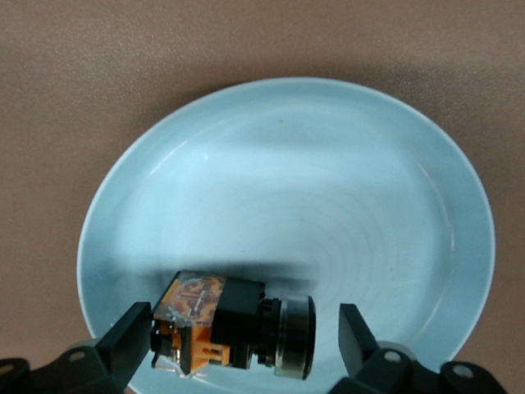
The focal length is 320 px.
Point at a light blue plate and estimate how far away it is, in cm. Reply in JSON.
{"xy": [312, 186], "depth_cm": 14.5}
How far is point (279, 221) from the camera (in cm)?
15.0
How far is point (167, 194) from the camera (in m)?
0.141
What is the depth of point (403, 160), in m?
0.138
